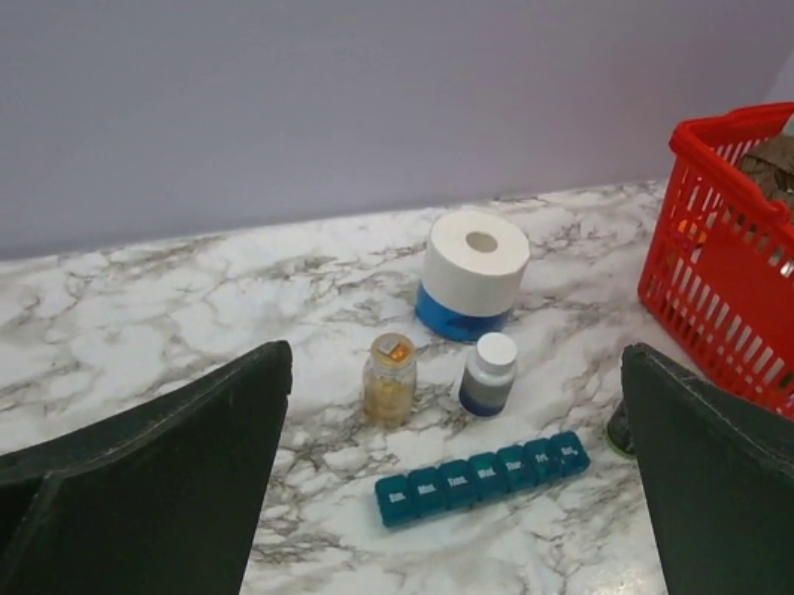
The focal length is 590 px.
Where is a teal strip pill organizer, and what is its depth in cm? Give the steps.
Location: (418, 495)
Endpoints: (378, 505), (586, 452)
Apparent size = sqrt((586 - 378)^2 + (505 - 452)^2) = 215 px
Physical size: about 20.1 cm
Depth = focal length * physical size / apparent size = 590 * 20.1 / 215 = 55.2 cm
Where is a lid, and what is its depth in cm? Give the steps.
Location: (497, 348)
Endpoints: (496, 333), (496, 373)
Apparent size = 373 - 333 = 40 px
Physical size: about 3.9 cm
Depth = focal length * physical size / apparent size = 590 * 3.9 / 40 = 57.5 cm
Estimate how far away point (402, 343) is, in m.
0.53
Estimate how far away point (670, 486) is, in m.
0.11
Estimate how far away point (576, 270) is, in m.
0.78
